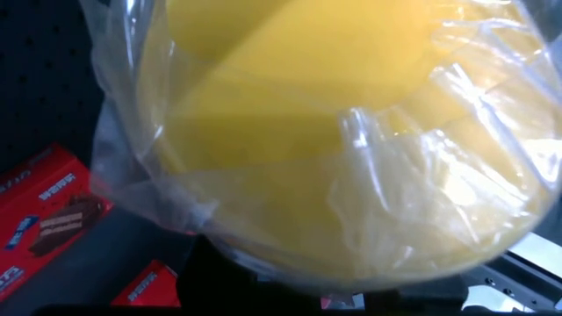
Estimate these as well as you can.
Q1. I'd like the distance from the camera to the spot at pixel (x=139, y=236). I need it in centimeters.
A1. 33.1

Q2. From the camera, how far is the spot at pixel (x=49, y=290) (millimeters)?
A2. 290

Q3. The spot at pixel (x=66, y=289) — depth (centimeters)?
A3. 29.3

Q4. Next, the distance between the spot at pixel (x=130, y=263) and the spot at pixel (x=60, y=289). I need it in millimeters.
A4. 68

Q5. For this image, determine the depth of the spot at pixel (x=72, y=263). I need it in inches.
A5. 12.0

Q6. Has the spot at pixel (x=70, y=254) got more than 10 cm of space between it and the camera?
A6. yes

